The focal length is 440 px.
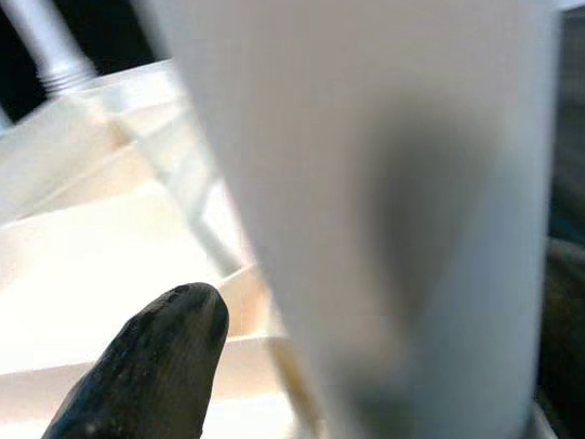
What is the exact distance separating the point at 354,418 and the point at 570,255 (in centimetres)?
4.5

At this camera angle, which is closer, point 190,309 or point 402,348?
point 402,348

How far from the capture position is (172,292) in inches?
3.54

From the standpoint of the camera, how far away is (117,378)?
0.210 ft

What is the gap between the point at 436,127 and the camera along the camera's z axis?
0.054 meters

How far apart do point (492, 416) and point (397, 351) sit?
0.068ft

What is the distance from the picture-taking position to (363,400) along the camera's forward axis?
0.063 meters

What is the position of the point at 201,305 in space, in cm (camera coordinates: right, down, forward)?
(-1.8, 1.7, 8.9)

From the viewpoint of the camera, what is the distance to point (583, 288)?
6.5cm

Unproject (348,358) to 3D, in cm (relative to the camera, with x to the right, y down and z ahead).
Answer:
(0.8, 1.9, 6.0)

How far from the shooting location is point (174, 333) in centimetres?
7.6

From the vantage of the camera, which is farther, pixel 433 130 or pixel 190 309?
pixel 190 309

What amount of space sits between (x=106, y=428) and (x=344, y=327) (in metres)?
0.035

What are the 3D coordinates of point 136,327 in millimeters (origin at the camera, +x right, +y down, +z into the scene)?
(-26, 18, 74)

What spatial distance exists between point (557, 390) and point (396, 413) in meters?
0.029

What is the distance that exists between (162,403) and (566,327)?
2.54 inches

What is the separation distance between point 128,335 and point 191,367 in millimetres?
13

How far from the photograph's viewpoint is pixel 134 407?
62 millimetres

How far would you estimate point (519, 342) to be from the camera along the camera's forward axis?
0.065 metres

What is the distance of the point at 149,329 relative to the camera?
0.073 metres
